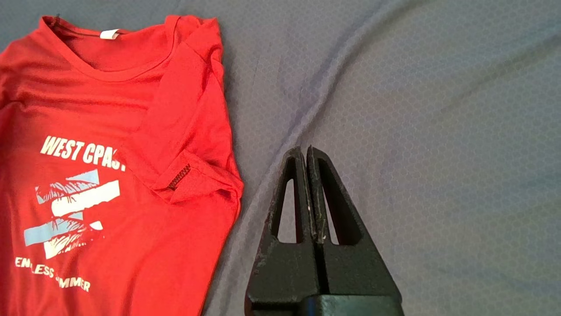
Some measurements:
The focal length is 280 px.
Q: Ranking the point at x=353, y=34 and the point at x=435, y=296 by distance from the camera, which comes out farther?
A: The point at x=353, y=34
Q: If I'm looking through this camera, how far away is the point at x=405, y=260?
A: 27.6cm
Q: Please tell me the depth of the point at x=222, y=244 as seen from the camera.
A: 31.2cm
